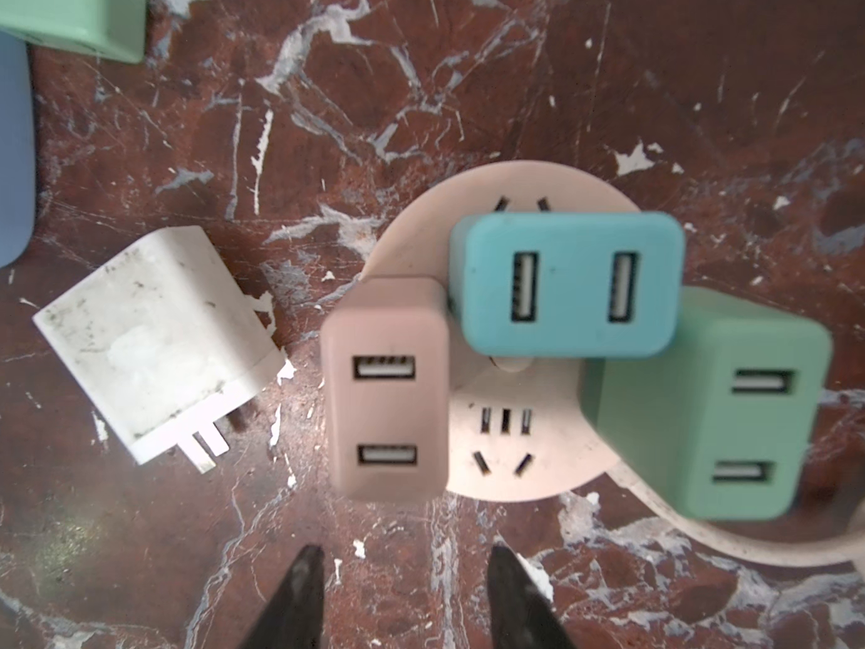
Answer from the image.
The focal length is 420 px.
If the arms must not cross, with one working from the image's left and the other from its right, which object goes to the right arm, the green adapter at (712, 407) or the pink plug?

the green adapter

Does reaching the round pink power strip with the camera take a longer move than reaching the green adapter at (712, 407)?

yes

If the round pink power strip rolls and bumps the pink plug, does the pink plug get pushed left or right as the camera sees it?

left

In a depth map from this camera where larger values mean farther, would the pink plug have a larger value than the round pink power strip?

no

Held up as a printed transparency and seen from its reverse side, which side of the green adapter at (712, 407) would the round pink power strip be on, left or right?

right

